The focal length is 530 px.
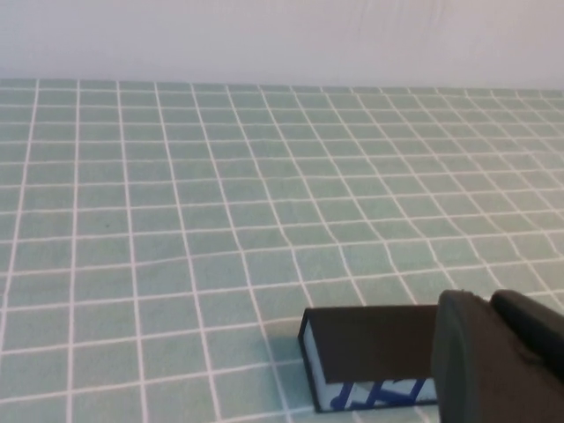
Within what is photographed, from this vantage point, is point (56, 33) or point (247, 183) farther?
point (56, 33)

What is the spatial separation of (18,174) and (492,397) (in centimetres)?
56.4

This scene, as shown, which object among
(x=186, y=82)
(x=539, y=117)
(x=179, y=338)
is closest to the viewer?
(x=179, y=338)

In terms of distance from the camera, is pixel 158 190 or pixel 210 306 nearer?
pixel 210 306

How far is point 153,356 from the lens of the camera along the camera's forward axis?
0.403 meters

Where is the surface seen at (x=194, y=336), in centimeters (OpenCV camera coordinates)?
(-6.7, 9.3, 42.2)

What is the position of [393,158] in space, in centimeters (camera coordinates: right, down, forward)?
(14.8, -7.9, 68.4)

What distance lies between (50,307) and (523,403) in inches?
16.35

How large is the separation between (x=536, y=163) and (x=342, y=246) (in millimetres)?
359

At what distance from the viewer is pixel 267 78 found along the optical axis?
2.565ft

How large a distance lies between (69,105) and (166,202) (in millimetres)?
224

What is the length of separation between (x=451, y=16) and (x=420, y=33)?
1.96 inches

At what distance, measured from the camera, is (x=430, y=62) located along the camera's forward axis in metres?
0.836

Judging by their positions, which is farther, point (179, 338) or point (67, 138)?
point (67, 138)

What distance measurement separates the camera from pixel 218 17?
2.299 ft

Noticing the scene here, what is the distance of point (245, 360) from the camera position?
410 millimetres

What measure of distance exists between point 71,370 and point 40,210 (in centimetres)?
19.1

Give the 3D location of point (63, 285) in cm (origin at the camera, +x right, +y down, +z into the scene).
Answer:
(-17.8, 5.5, 44.4)

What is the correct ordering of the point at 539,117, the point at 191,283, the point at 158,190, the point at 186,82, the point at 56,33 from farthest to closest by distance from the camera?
the point at 539,117
the point at 186,82
the point at 56,33
the point at 158,190
the point at 191,283

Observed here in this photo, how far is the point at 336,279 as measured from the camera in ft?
1.623

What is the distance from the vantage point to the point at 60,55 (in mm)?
685

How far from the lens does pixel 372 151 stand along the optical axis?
27.16 inches

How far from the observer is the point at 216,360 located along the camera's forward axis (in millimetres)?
407
